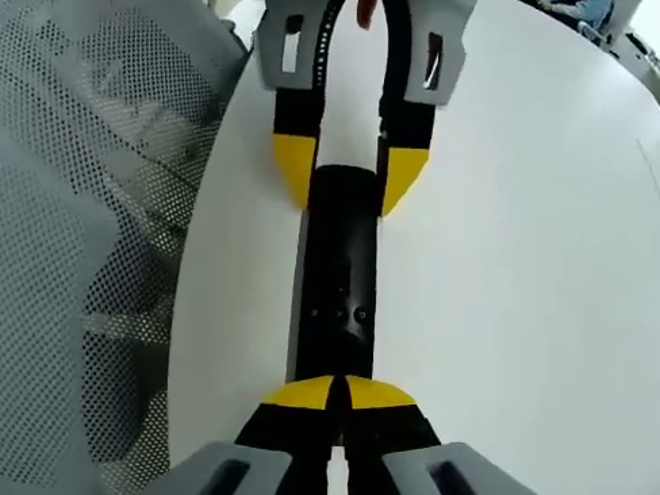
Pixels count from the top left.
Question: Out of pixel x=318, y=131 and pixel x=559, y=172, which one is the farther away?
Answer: pixel x=559, y=172

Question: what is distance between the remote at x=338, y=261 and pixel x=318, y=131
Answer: about 6 cm

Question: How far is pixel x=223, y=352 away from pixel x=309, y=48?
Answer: about 15 cm

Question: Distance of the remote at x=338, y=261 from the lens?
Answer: about 14 cm

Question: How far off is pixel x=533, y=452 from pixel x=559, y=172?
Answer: about 22 cm

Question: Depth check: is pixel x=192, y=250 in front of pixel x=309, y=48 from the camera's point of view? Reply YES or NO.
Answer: NO

